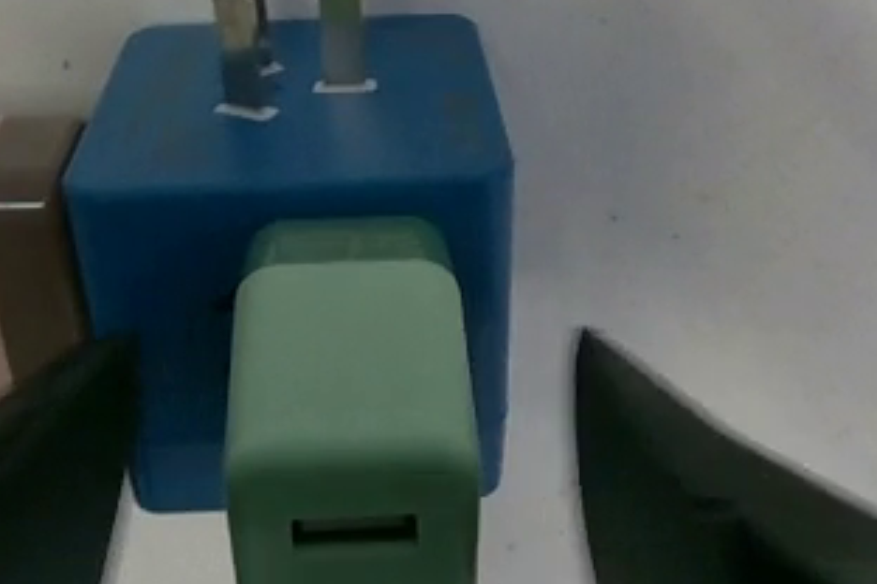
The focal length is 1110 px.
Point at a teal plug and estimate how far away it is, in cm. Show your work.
Pixel: (349, 467)
Opposite edges: (226, 461), (479, 461)
Apparent span = 479 - 226 = 253 px
True span: about 2.5 cm
Depth = focal length * true span / apparent span = 1110 * 2.5 / 253 = 11.0 cm
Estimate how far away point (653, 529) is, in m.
0.105
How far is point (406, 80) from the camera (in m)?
0.169
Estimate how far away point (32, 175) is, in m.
0.152
